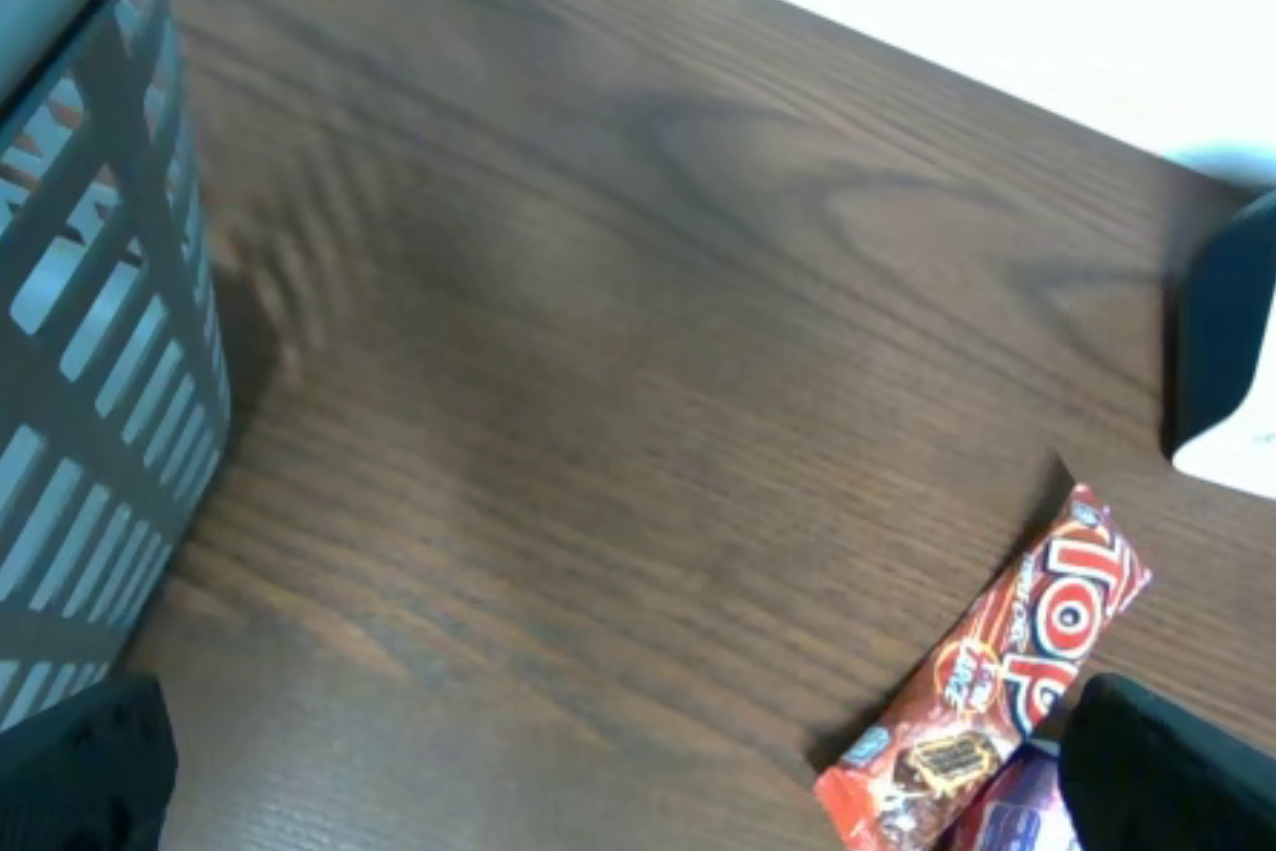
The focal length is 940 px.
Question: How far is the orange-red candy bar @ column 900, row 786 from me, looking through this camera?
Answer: 0.326 m

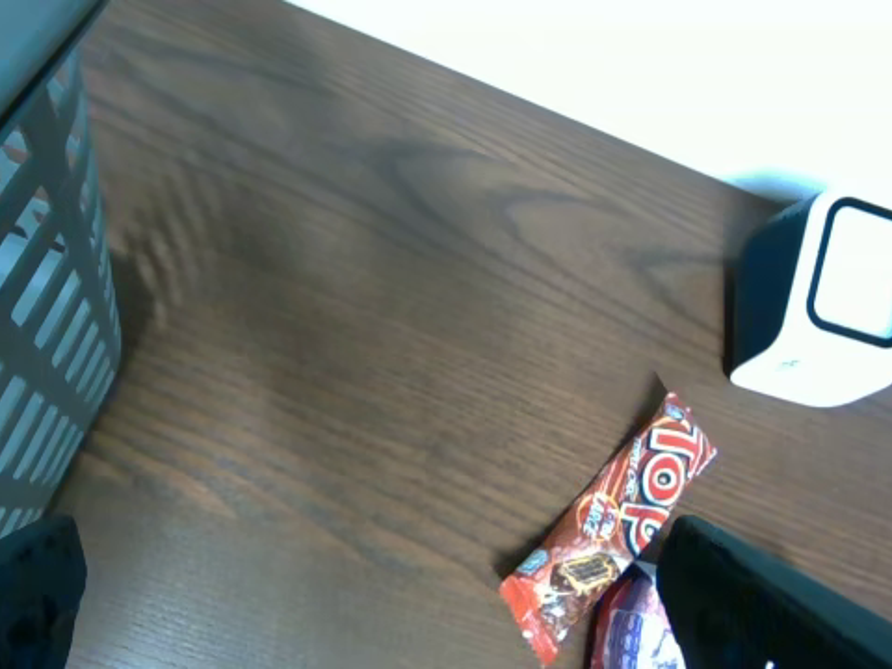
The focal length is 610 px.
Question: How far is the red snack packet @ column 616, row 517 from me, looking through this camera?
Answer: 0.347 m

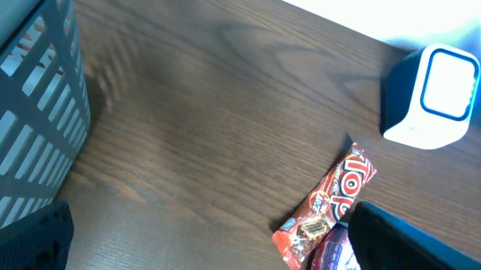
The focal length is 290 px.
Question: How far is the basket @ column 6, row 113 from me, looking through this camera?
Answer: 0.142 m

